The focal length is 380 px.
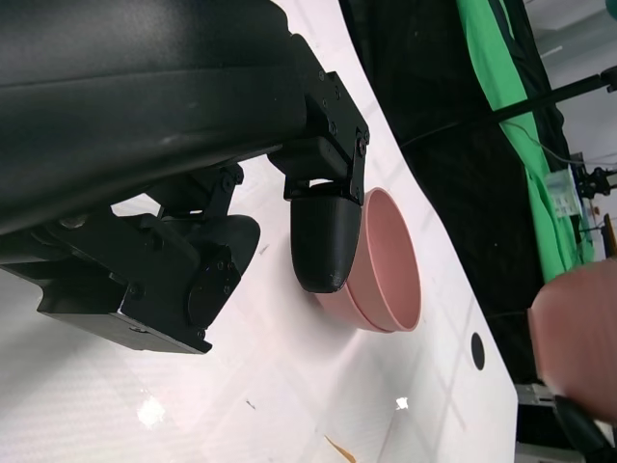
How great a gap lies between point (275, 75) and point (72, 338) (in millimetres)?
172

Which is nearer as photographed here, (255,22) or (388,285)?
(255,22)

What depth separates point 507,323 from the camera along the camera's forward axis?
0.97m

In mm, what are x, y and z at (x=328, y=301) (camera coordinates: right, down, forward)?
(12, 55, 303)

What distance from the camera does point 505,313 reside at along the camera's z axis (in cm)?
95.4

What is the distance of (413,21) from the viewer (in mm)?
790

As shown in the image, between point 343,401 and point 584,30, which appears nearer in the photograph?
point 343,401

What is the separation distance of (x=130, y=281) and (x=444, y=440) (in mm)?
492

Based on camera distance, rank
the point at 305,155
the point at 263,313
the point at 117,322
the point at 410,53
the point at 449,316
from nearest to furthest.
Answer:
1. the point at 117,322
2. the point at 305,155
3. the point at 263,313
4. the point at 449,316
5. the point at 410,53

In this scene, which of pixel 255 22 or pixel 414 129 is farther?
pixel 414 129

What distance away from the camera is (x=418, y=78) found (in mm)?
843

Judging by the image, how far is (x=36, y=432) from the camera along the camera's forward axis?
0.17 meters

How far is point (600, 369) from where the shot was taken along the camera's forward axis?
24.5 centimetres

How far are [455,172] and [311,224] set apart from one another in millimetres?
815

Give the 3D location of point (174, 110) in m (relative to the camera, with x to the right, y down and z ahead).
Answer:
(-0.023, -0.020, 0.063)

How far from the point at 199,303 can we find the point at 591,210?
1.88 m

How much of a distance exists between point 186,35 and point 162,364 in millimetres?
197

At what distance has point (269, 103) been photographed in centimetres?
8.2

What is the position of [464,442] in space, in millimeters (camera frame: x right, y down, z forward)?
(200, 279, 502)

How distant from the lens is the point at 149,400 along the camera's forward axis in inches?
8.13

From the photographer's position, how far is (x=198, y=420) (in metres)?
0.23

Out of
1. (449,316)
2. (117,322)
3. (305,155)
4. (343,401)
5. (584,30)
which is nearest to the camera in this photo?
(117,322)

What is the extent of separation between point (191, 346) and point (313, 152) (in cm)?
6.4
